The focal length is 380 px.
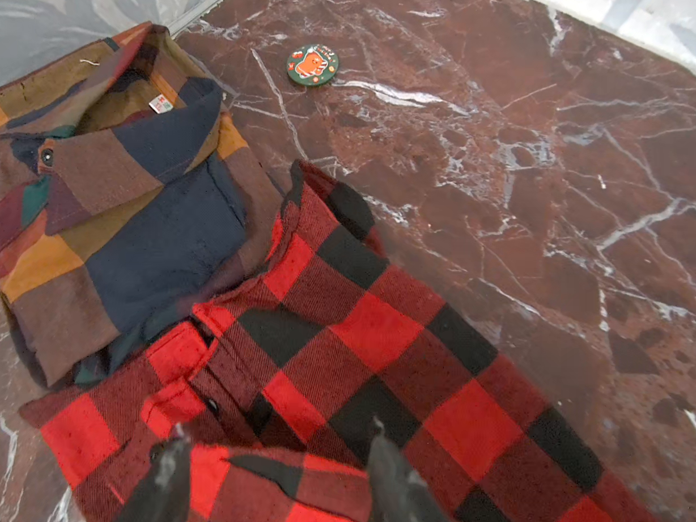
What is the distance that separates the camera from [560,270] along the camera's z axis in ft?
1.023

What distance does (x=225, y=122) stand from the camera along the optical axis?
29.4 centimetres

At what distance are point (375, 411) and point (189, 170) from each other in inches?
7.64

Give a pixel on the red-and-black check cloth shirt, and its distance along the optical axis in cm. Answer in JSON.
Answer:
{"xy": [364, 318], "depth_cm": 24.2}

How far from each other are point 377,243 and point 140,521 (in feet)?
0.769

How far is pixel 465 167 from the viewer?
337 mm

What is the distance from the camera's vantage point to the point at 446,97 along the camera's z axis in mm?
364

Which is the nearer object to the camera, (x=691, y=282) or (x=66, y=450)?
(x=66, y=450)

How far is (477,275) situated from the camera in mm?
303

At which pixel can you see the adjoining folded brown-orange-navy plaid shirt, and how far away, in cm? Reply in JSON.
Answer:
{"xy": [109, 224], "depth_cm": 24.8}

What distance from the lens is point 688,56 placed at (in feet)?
1.399

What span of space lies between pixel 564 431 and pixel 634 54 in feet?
1.120

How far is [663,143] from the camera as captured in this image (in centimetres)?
36.5

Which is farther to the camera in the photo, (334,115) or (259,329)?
(334,115)

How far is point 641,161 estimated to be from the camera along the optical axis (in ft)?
1.168

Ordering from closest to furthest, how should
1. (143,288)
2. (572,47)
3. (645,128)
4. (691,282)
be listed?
(143,288), (691,282), (645,128), (572,47)

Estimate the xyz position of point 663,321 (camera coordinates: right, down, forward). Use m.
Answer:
(0.205, 0.036, 0.306)

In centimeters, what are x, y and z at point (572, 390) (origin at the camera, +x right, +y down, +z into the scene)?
(13.8, 7.6, 28.1)

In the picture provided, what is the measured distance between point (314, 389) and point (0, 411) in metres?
0.215
